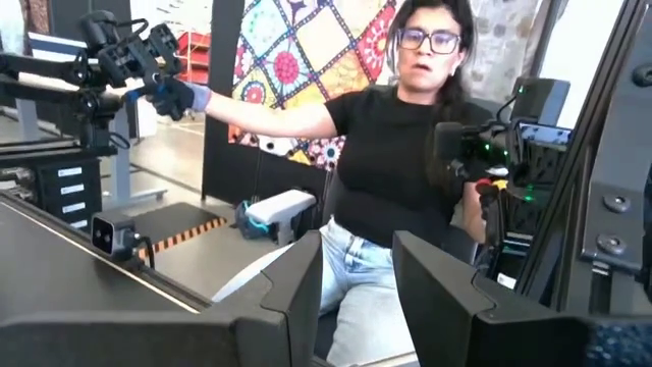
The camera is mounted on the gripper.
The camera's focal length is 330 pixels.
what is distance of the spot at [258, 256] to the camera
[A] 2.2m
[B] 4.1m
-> A
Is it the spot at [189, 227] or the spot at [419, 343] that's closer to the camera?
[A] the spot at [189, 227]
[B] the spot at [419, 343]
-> B
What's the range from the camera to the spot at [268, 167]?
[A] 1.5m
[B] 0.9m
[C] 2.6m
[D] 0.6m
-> C
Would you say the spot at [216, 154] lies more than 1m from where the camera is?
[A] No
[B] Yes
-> B
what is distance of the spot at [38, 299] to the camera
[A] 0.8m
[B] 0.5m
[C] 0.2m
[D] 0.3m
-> D
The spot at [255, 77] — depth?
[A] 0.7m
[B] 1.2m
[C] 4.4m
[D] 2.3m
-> D
